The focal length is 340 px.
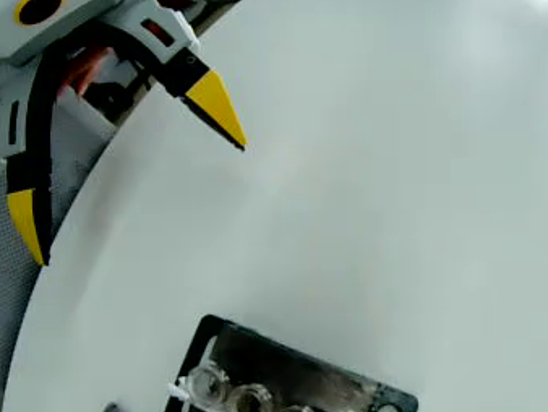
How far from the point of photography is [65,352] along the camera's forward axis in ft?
0.714

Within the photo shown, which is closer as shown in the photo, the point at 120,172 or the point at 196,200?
the point at 196,200

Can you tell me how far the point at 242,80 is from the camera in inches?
12.35

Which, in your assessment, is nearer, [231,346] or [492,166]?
[231,346]

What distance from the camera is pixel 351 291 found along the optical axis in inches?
7.88

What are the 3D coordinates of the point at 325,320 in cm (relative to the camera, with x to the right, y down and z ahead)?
(3.0, 6.7, 19.4)

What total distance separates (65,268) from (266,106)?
8.50 inches

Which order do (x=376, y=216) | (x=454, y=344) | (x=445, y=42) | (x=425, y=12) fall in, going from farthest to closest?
(x=425, y=12) → (x=445, y=42) → (x=376, y=216) → (x=454, y=344)

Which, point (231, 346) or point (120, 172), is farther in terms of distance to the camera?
point (120, 172)

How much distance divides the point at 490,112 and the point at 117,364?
0.356 m

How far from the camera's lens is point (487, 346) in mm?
166

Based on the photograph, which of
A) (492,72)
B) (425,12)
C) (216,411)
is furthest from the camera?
(425,12)

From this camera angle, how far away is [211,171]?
26.5 centimetres

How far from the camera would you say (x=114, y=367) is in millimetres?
205

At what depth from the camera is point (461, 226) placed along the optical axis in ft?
0.681

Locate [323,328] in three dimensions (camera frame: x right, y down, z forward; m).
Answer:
(0.028, 0.072, 0.192)

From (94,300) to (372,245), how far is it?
20.6 cm

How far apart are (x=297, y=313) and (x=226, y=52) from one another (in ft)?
0.919

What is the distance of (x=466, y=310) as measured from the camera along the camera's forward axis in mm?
180

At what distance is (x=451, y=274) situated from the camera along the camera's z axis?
19.3 centimetres

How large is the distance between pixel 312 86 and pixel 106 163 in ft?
0.645

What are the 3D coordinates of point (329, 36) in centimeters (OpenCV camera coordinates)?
(4.9, -18.2, 33.1)

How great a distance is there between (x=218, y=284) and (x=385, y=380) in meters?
0.120
